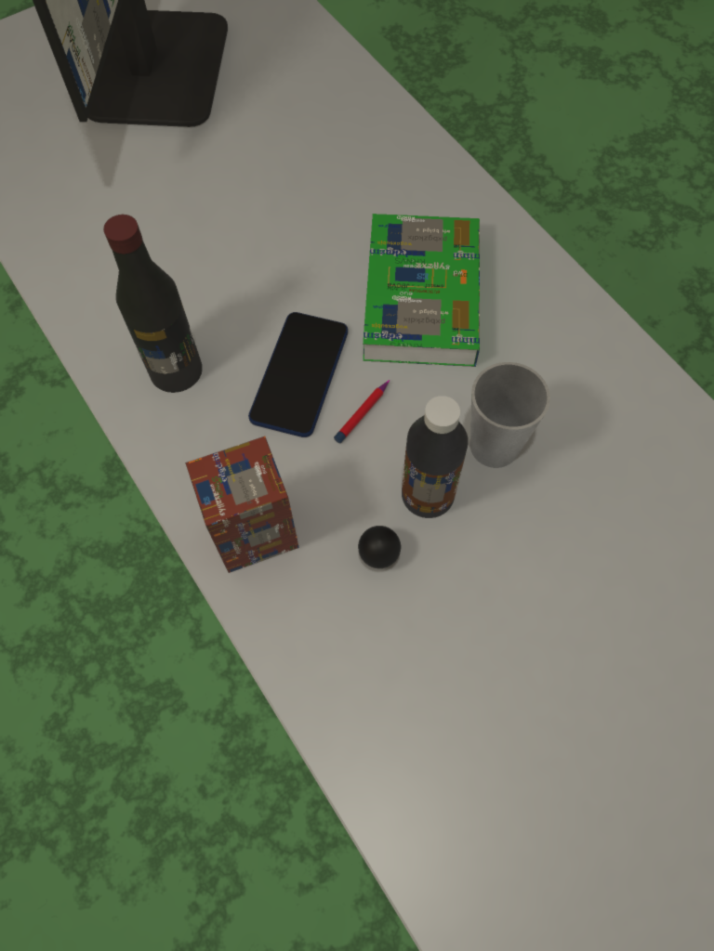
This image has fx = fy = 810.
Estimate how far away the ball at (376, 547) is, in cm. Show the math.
Physical size ≈ 4.1 cm
Endpoints: (358, 547), (400, 547)
Size in pixels = 400 - 358 = 42 px
Distance = focal length × physical size / size in pixels = 810 × 4.1 / 42 = 79.1 cm
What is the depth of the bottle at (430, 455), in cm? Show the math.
Physical size ≈ 5.3 cm
Endpoints: (405, 450), (463, 463)
Size in pixels = √((463 - 405)² + (463 - 450)²) = 59 px
Distance = focal length × physical size / size in pixels = 810 × 5.3 / 59 = 72.8 cm
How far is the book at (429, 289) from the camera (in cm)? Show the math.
Physical size ≈ 12.7 cm
Endpoints: (367, 287), (479, 292)
Size in pixels = √((479 - 367)² + (292 - 287)²) = 112 px
Distance = focal length × physical size / size in pixels = 810 × 12.7 / 112 = 91.8 cm
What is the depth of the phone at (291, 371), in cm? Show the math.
Physical size ≈ 7.4 cm
Endpoints: (269, 363), (329, 385)
Size in pixels = √((329 - 269)² + (385 - 363)²) = 64 px
Distance = focal length × physical size / size in pixels = 810 × 7.4 / 64 = 93.7 cm
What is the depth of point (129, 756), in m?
1.367
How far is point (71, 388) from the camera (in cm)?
167.4
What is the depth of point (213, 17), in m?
1.160
